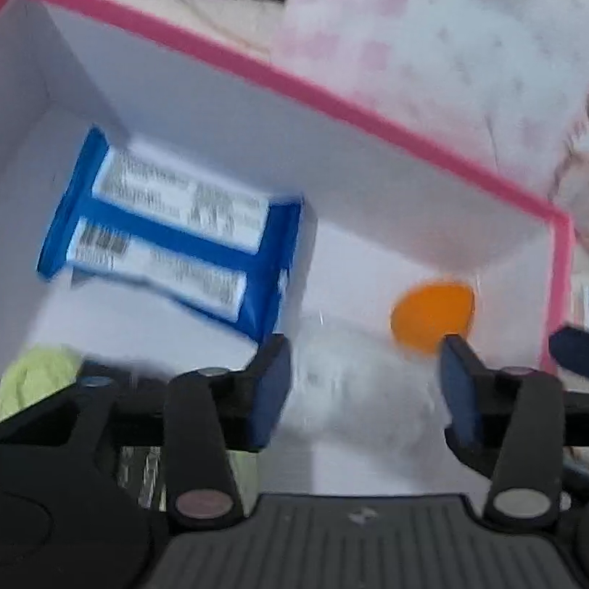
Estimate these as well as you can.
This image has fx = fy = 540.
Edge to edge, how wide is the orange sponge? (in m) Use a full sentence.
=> The width across the orange sponge works out to 0.046 metres.
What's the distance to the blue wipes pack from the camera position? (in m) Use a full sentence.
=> Relative to the camera, the blue wipes pack sits at a depth of 0.259 metres.
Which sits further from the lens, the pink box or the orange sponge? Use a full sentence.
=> For the orange sponge versus the pink box, the deeper object is the orange sponge.
